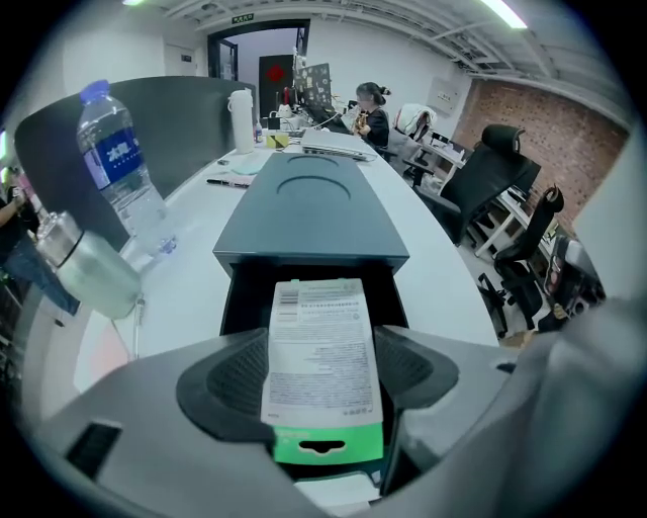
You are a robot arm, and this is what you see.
Can you tell how much farther the camera is from the point located at (x=317, y=333) than from the surface at (x=435, y=376) (centimeters)?
=> 5.0cm
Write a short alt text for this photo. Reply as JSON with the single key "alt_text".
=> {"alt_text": "Wide-angle view of a gripper holding a white and green package by an open grey drawer on a white office desk"}
Report the point-to-point distance between the surface at (x=241, y=138) and the point located at (x=317, y=333). (Unit: centimeters)
=> 58.4cm
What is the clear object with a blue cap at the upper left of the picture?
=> A plastic water bottle
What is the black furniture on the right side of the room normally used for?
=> The office chairs are normally used for sitting on while working at a desk.
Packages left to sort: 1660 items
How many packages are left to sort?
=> 1660 items
